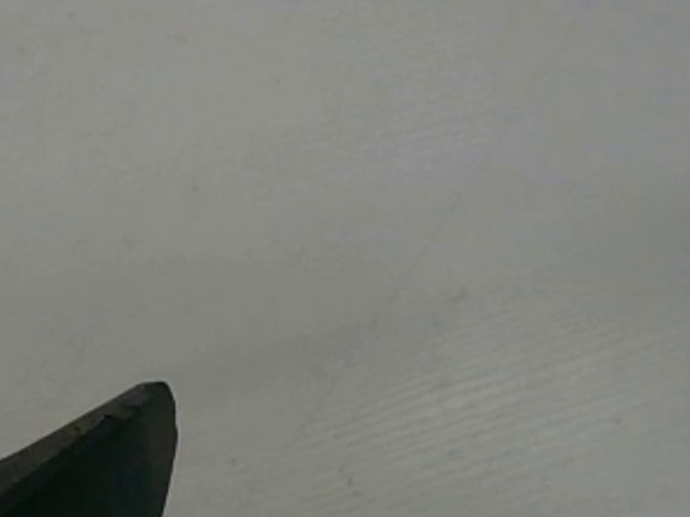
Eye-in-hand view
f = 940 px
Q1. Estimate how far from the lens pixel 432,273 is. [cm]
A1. Approximately 36.0 cm

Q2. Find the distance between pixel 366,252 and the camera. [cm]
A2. Approximately 36.7 cm

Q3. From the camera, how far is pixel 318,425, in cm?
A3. Approximately 34.9 cm

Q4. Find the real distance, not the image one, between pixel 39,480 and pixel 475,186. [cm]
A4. Approximately 27.9 cm

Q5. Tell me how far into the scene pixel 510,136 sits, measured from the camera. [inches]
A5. Approximately 14.7 in

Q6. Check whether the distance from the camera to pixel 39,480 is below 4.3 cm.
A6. No

